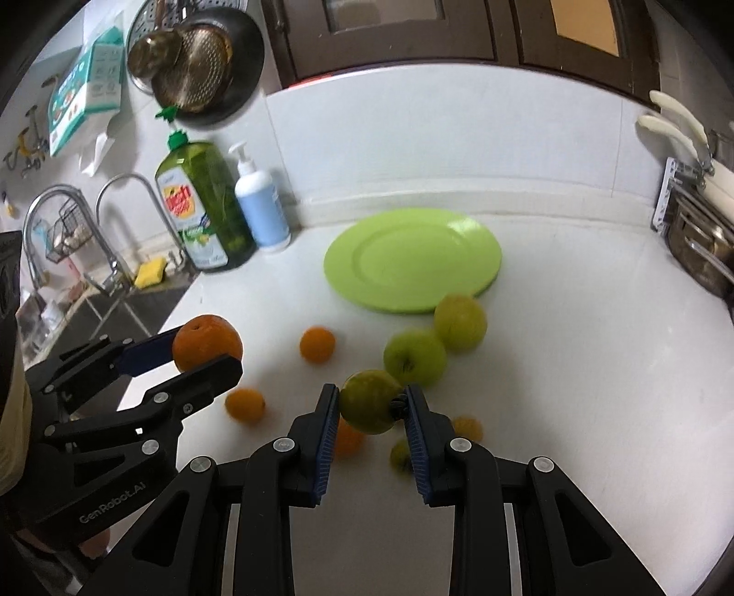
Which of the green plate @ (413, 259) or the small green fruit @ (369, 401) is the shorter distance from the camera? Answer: The small green fruit.
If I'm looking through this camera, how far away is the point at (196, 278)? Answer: It's roughly 47.1 cm from the lens.
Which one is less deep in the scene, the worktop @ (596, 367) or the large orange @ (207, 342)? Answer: The large orange is in front.
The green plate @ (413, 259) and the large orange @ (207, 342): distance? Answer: I get 27.9 cm.
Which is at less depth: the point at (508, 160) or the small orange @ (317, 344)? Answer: The small orange @ (317, 344) is nearer.
